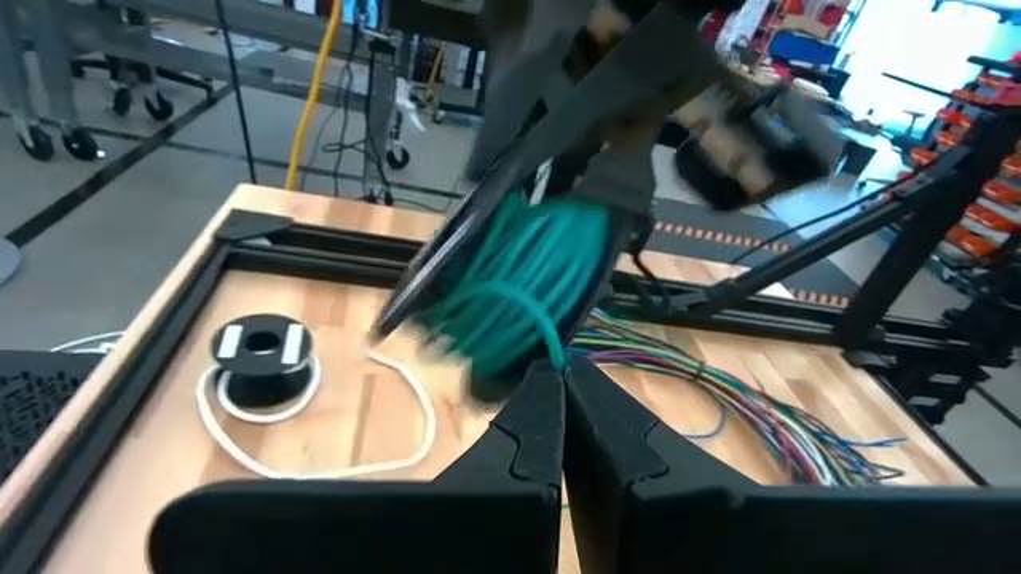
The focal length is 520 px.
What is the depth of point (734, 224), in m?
2.860
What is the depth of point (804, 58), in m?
4.065
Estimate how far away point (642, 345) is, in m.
0.523
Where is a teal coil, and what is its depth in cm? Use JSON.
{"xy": [519, 287], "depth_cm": 13.7}
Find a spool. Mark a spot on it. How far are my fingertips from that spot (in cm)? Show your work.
Where the fingertips would meet: at (562, 382), depth ≈ 11.0 cm
Spool: at (264, 342), depth ≈ 38.4 cm
Forward = object depth - fingertip depth = 38.4 - 11.0 = 27.4 cm
Right of the fingertips ≈ -19.7 cm
Down from the fingertips ≈ 1.8 cm
Total distance = √(forward² + right² + down²) = √(27.4² + (-19.7)² + 1.8²) = 33.8 cm
